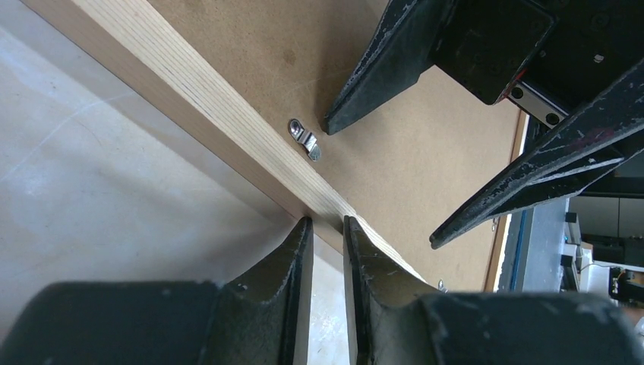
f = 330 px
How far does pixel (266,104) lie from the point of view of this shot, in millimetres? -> 128 mm
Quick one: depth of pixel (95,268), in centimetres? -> 9.5 cm
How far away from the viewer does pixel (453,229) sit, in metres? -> 0.118 m
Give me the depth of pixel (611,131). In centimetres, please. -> 9.6 cm
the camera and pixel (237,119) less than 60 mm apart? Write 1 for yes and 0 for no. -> 0
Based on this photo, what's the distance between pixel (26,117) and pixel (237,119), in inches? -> 2.1 in
